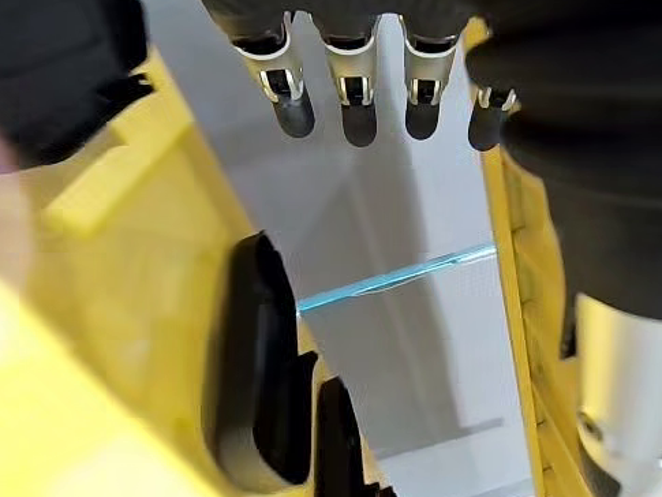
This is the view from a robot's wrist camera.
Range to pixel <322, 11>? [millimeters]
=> It's about 86 millimeters away.
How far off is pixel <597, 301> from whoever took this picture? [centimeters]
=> Its depth is about 6.2 centimeters.
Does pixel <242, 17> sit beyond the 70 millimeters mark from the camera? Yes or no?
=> Yes.
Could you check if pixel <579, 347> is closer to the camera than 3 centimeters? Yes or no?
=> No.
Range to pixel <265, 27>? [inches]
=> 4.4 inches, roughly.
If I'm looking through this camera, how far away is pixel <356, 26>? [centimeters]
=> About 14.3 centimeters.
